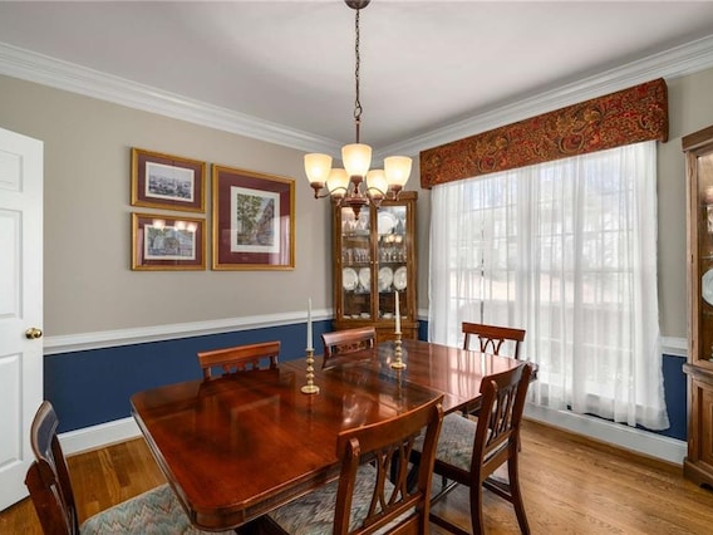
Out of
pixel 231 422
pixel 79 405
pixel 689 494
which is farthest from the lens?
pixel 79 405

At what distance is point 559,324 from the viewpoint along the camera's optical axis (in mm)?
2843

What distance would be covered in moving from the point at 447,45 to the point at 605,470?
2.85m

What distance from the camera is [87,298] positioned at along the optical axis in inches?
102

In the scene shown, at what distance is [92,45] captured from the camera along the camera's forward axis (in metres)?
2.23

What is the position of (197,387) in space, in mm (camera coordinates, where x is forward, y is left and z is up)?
(1714, 741, -560)

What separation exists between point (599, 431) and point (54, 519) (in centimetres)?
311

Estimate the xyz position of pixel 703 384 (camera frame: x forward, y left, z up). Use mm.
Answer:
(2126, -2014, -681)

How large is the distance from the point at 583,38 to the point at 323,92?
5.61 ft

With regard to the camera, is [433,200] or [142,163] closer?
[142,163]

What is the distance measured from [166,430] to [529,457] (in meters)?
2.34

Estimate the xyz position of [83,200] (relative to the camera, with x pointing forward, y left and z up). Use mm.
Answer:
(2559, 1904, 468)

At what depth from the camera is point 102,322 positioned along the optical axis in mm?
2638

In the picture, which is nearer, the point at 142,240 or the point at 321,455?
the point at 321,455

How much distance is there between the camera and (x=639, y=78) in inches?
96.6

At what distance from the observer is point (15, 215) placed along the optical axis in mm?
2073

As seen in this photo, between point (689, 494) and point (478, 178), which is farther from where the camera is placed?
point (478, 178)

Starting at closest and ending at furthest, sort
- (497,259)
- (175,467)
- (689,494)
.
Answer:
(175,467), (689,494), (497,259)

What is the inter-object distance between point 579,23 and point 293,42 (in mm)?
1611

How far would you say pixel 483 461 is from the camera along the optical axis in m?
1.60

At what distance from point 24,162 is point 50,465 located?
1913 mm

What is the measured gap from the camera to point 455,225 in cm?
353

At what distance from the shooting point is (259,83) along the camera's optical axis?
105 inches
